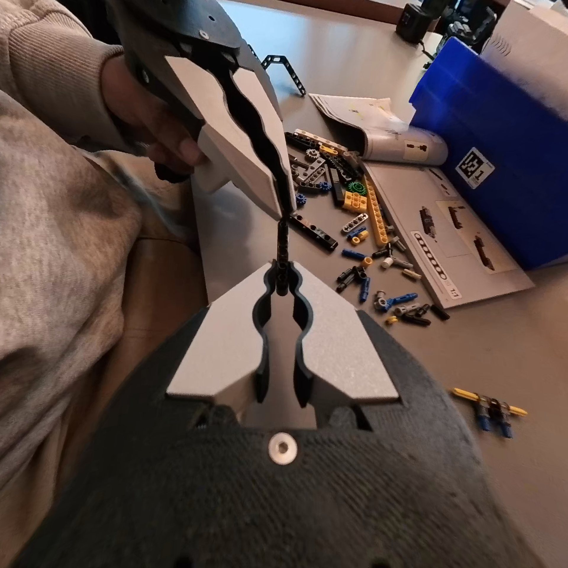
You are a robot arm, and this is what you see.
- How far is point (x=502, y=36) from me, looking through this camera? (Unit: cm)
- approx. 24.3 centimeters
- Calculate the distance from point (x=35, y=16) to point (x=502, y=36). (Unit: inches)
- approx. 16.6 inches
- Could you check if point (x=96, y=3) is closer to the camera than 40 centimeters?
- no
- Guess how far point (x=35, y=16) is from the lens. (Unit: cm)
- approx. 18.5 centimeters
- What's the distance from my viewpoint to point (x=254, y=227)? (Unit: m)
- approx. 0.218 meters
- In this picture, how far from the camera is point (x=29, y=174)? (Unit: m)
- approx. 0.131 meters
